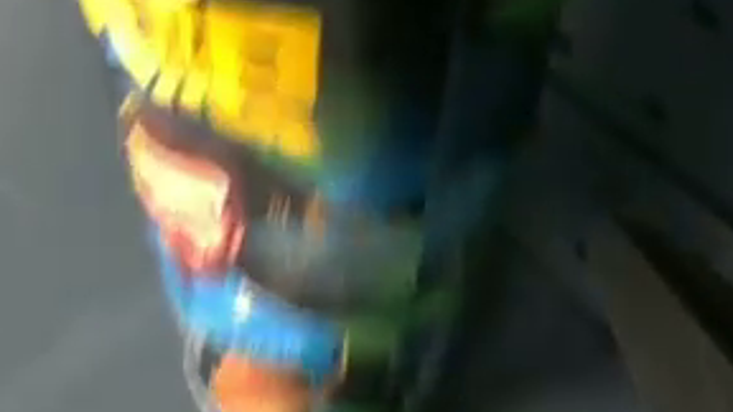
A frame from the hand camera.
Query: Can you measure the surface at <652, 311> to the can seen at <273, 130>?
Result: 53 millimetres
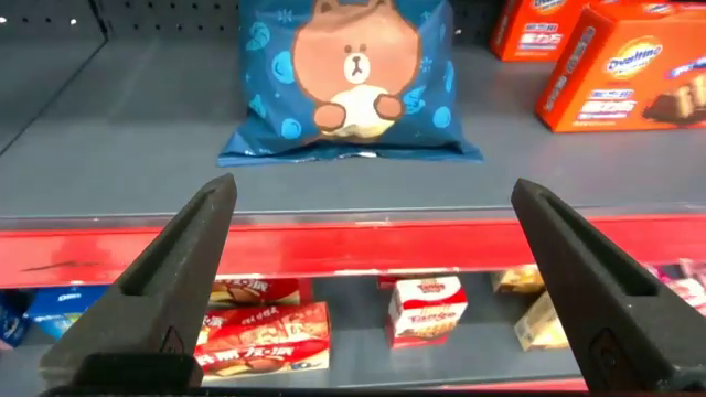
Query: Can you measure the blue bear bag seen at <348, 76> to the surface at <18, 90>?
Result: 333 millimetres
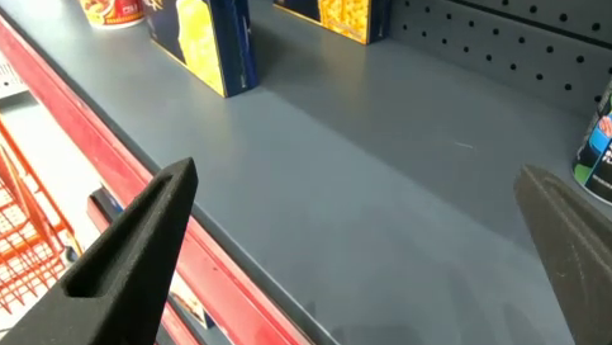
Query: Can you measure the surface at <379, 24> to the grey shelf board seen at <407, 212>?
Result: 250 millimetres
